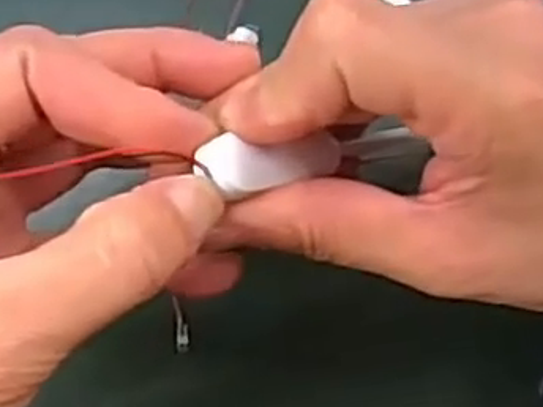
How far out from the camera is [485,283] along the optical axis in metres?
0.23

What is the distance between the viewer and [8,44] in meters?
0.22

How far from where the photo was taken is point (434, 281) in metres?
0.24

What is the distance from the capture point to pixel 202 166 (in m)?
0.22

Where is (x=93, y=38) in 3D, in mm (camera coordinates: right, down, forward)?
(-41, -38, 235)

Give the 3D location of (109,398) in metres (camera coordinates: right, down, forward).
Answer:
(-0.053, 0.064, 0.343)

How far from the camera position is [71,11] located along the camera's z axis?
0.35 m

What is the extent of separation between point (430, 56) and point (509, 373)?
172mm

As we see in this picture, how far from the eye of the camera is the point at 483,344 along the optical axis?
13.45 inches

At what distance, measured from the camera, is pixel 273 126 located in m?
0.22

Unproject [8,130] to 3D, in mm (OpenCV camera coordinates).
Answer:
(-56, -16, 220)

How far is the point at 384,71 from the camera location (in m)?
0.20

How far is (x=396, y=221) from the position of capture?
0.759 ft
